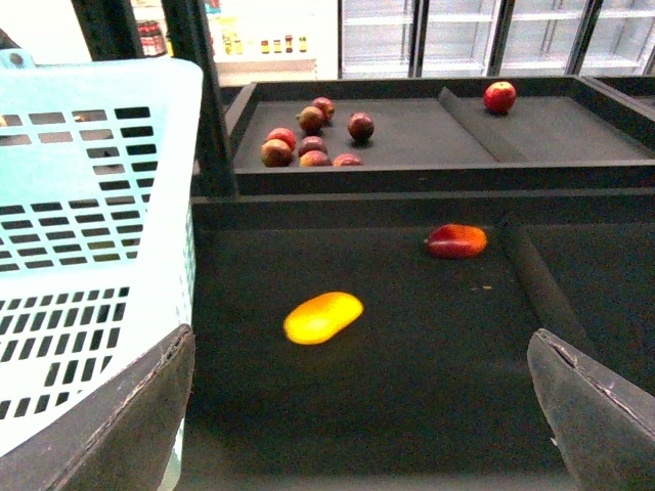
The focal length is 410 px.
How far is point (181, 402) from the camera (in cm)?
9.2
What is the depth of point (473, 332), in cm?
61.4
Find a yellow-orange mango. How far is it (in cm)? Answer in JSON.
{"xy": [322, 316], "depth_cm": 57.4}
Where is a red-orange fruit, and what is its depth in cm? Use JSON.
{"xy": [457, 240], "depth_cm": 72.6}
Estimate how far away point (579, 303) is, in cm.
64.2
